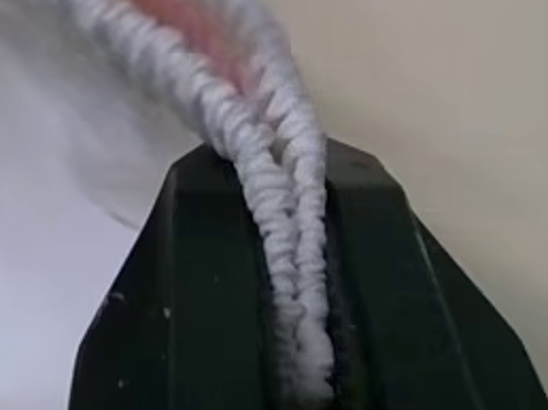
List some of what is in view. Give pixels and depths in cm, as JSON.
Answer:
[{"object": "waistband", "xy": [243, 154], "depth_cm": 7.4}]

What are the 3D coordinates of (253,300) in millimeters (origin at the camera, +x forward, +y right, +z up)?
(64, -2, -7)

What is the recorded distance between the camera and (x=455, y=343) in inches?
2.57

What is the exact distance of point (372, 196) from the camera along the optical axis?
2.88 inches

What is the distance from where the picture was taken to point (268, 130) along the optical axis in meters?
0.08

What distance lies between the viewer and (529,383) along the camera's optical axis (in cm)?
6.6

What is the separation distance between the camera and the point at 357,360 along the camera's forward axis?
64 millimetres

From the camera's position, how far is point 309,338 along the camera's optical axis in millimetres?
69

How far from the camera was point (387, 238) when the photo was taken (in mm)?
70

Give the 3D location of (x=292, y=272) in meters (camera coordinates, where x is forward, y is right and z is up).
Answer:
(0.070, 0.001, -0.005)

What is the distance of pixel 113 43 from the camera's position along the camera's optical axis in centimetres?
8.1
